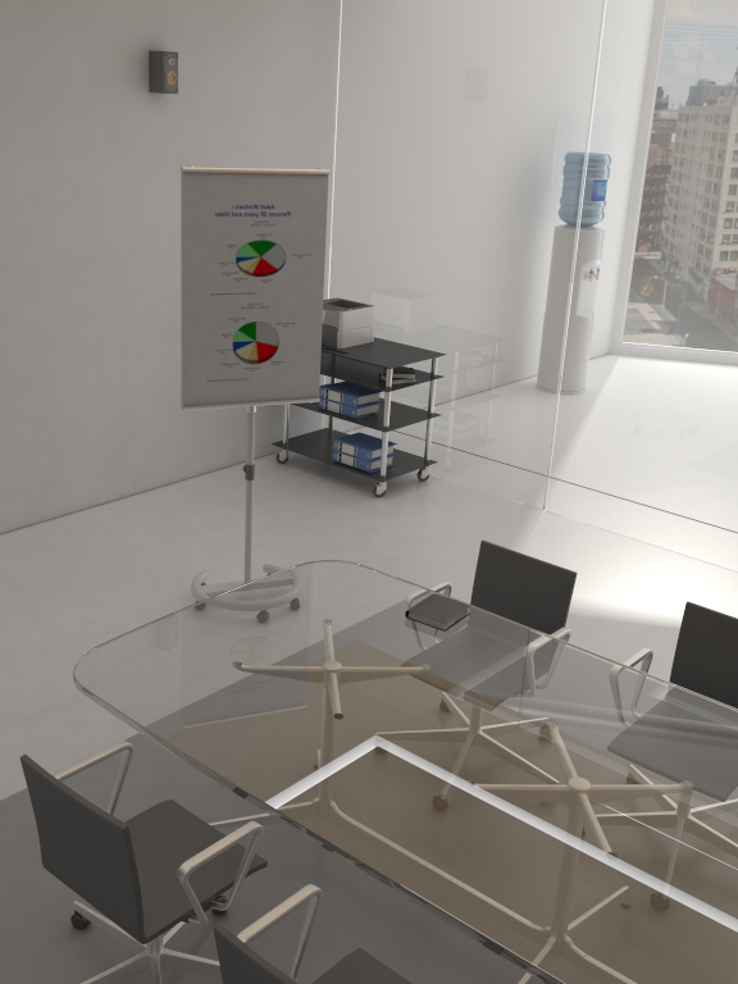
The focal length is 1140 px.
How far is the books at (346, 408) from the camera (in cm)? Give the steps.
Edge pixels: (319, 406), (380, 407)
True size ≈ 39.1 cm
Size in pixels = sqrt((380 - 319)^2 + (407 - 406)^2) = 61 px
Distance = focal length * true size / size in pixels = 1140 * 39.1 / 61 = 730.7 cm
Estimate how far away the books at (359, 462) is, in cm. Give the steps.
Edge pixels: (332, 460), (393, 460)
True size ≈ 39.2 cm
Size in pixels = 393 - 332 = 61 px
Distance = focal length * true size / size in pixels = 1140 * 39.2 / 61 = 732.6 cm
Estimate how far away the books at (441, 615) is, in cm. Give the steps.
Edge pixels: (414, 604), (463, 619)
True size ≈ 17.9 cm
Size in pixels = sqrt((463 - 414)^2 + (619 - 604)^2) = 51 px
Distance = focal length * true size / size in pixels = 1140 * 17.9 / 51 = 400.1 cm
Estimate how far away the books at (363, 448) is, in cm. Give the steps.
Edge pixels: (332, 449), (394, 451)
True size ≈ 40.0 cm
Size in pixels = sqrt((394 - 332)^2 + (451 - 449)^2) = 62 px
Distance = focal length * true size / size in pixels = 1140 * 40.0 / 62 = 735.5 cm
